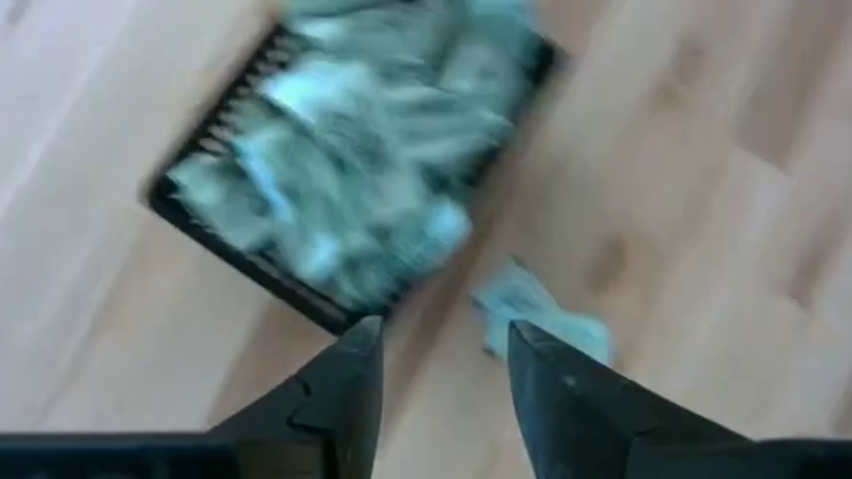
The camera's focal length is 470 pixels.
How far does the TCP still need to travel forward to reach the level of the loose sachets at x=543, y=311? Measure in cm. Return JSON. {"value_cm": 12.7}
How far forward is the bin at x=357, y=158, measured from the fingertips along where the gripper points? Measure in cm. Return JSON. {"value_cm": 8.6}
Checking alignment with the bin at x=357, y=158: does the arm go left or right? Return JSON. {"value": "left"}
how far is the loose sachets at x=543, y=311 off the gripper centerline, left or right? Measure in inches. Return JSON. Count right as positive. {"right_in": 2.4}
